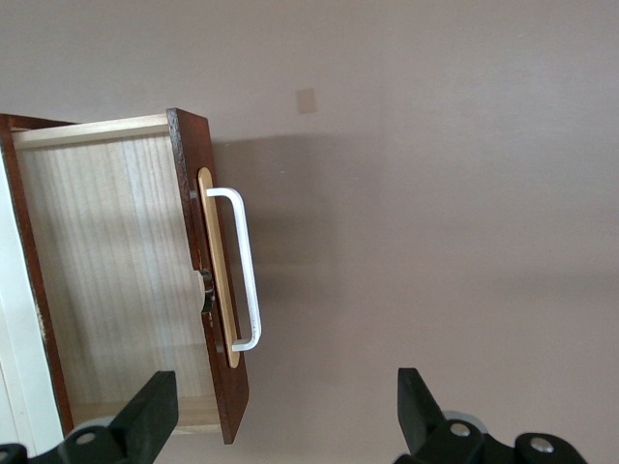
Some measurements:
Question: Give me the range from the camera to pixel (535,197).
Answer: Somewhere near 46.7 centimeters.

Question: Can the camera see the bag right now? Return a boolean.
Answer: False

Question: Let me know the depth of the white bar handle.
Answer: About 36.2 centimeters from the camera.

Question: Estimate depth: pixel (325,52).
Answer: I'd say 45.6 centimeters.

